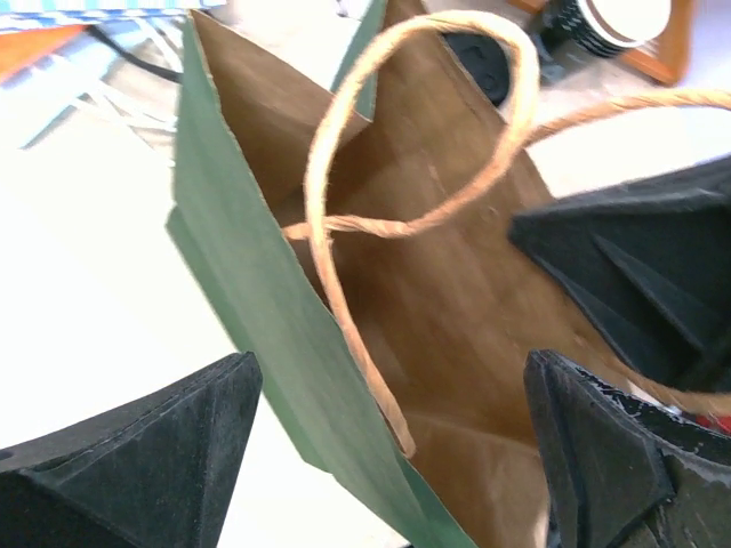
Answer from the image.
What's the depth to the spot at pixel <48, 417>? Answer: About 0.342 meters
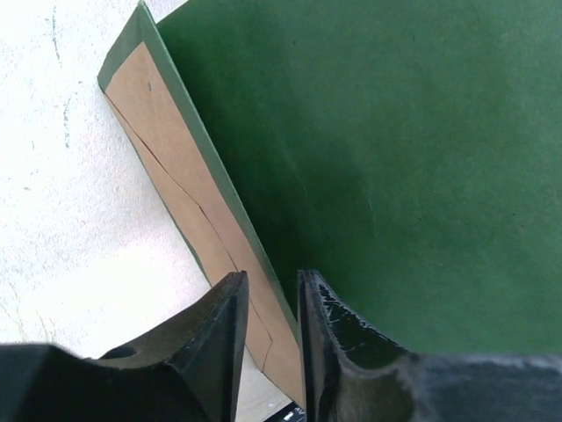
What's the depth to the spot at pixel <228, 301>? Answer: About 0.107 meters
